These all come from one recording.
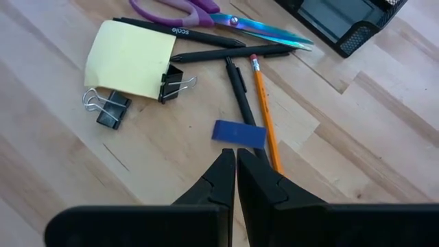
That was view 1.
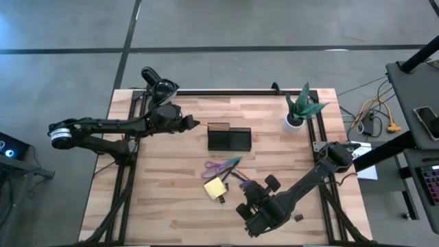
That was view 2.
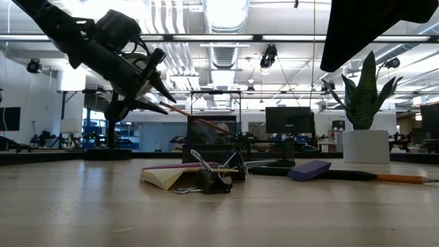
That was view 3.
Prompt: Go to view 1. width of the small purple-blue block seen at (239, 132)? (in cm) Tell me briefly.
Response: 2.1 cm

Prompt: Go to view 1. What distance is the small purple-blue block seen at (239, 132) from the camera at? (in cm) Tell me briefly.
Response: Around 21.3 cm.

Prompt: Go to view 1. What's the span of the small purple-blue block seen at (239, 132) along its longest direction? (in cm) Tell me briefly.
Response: Estimated 5.1 cm.

